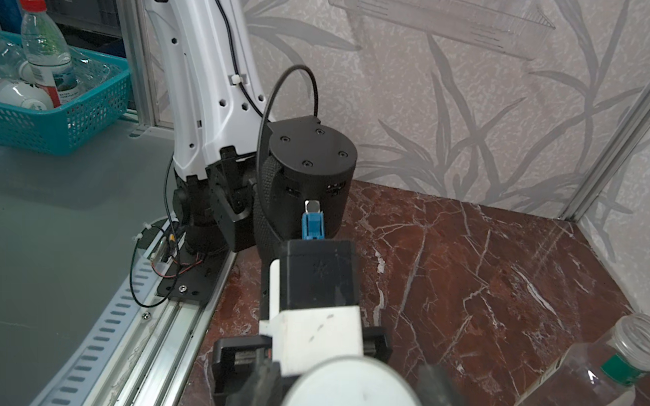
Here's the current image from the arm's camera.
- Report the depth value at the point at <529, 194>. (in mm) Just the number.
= 789
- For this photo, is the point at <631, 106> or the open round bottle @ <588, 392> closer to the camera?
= open round bottle @ <588, 392>
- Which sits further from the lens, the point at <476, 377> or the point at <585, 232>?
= point at <585, 232>
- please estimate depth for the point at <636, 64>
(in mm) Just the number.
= 590
